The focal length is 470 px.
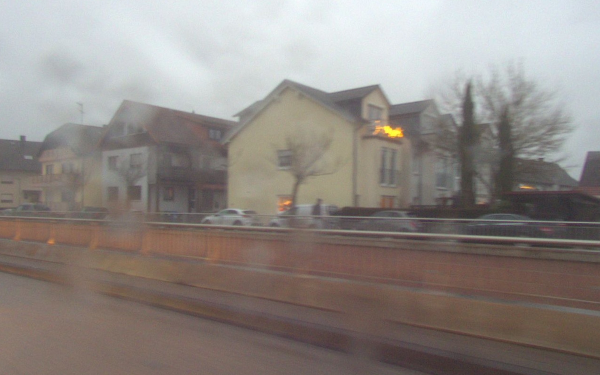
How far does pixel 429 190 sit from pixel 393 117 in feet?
18.8

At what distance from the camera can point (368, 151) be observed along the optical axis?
28.2m

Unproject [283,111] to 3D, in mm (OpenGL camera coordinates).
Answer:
(-1062, 4794, -30650)

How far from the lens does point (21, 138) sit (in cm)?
7131

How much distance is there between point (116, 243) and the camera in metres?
9.92

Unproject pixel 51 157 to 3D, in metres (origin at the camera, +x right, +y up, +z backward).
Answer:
(-26.49, 3.08, -49.63)

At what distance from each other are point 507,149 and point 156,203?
26498mm

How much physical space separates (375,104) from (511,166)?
894cm

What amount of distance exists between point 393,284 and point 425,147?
18847mm

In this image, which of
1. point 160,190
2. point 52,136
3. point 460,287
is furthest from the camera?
point 52,136

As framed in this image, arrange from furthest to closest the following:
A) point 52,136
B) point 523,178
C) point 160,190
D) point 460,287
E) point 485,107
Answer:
point 52,136 > point 160,190 > point 485,107 > point 523,178 > point 460,287

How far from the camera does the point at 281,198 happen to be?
30646 millimetres

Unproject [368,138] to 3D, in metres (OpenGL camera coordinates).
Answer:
(4.06, 2.83, -28.16)

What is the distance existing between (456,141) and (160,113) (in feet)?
86.9

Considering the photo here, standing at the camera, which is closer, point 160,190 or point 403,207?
point 403,207

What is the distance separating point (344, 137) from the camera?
27898 millimetres

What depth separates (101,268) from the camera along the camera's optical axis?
9664mm

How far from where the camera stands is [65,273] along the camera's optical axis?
31.1 ft

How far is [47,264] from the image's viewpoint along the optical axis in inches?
421

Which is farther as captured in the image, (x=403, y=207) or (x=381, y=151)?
(x=381, y=151)

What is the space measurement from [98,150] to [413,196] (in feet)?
97.6

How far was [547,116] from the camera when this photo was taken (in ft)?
78.4
